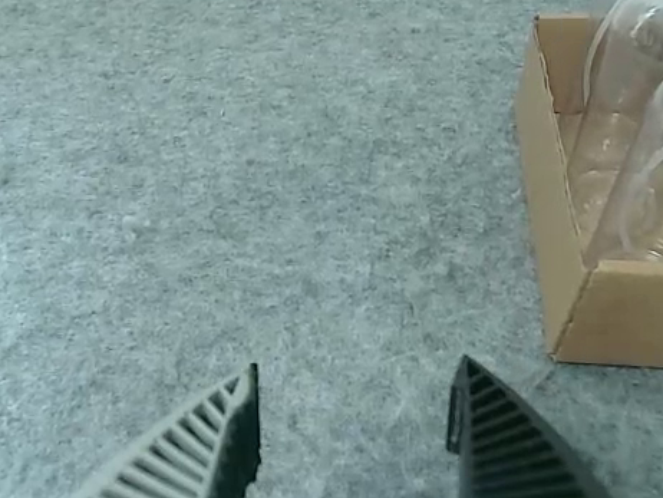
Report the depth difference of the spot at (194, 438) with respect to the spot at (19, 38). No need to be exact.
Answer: -26 cm
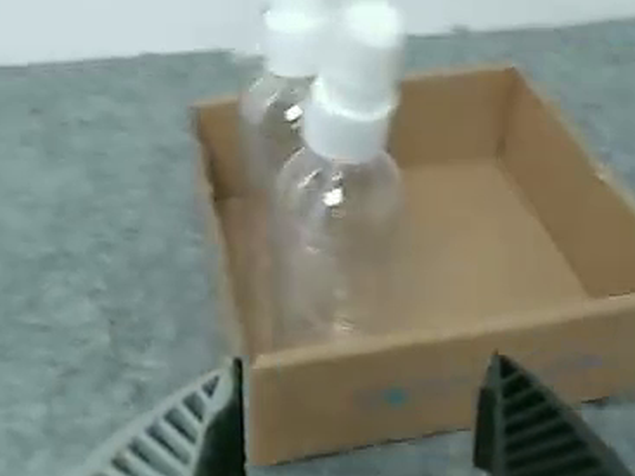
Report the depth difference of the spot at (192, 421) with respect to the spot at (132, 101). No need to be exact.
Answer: -37 cm
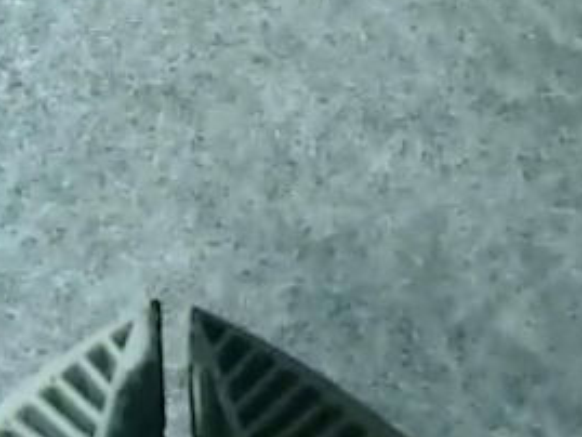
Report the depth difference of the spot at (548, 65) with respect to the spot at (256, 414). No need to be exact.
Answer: 9 cm
